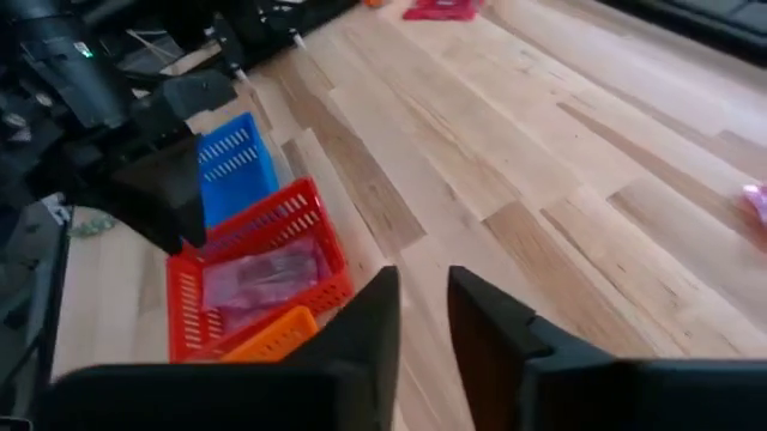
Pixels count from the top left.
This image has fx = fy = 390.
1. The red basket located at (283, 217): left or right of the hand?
My answer: left.
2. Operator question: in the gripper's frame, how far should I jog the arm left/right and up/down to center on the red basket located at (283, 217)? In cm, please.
It's 11.3 centimeters to the left and 7.4 centimeters down in the gripper's frame.
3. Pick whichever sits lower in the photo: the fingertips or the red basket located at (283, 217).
The fingertips are lower in the photo.
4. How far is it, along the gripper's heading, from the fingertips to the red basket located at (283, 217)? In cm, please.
24.9 centimeters along the approach axis.
